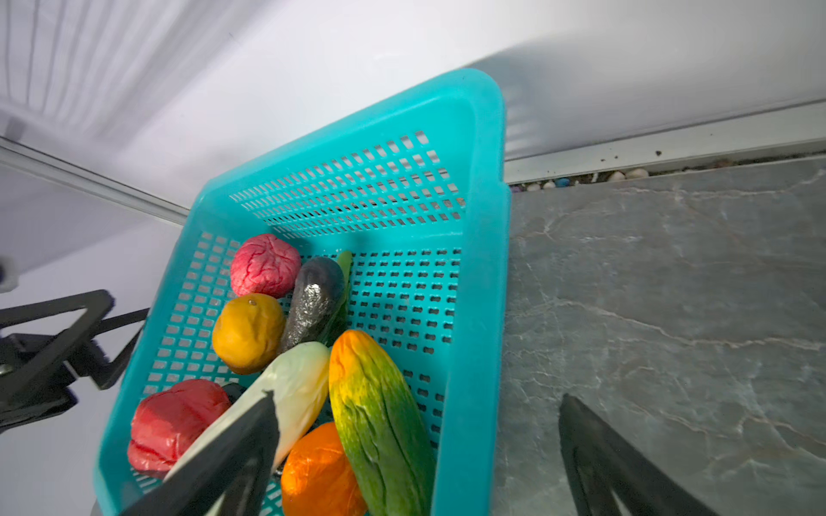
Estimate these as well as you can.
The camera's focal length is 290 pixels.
Q: Exercise: find the lateral displacement from the fingertips to the teal perforated basket at (388, 187). Answer in metres.
A: Left by 0.019 metres.
Q: In the wrist camera, up or down from the end effector centerline, how far is the teal perforated basket at (388, 187)? Answer in metres.
A: Up by 0.030 metres.
Q: Approach-axis distance from fingertips to the teal perforated basket at (388, 187), please. Answer in metres.
A: 0.147 metres.
